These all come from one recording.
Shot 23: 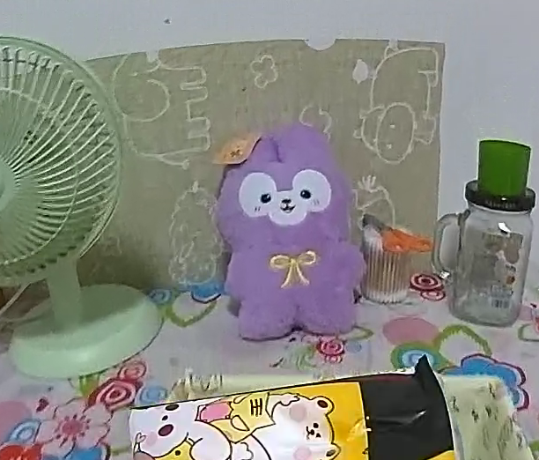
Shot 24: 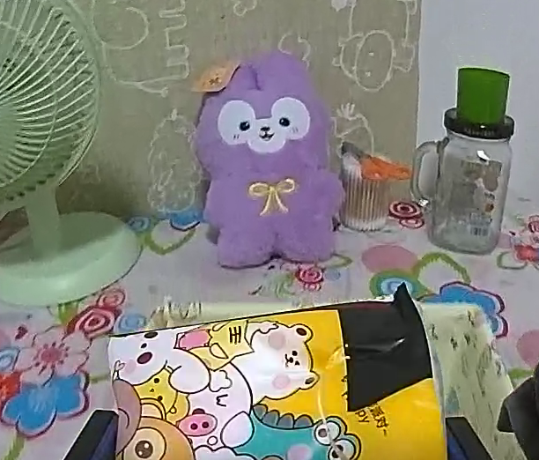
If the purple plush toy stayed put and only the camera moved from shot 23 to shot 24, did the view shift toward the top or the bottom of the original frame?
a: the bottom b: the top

a

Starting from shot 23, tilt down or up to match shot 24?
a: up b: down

b

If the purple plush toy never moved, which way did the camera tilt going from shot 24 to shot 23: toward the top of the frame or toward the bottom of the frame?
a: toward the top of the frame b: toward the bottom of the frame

a

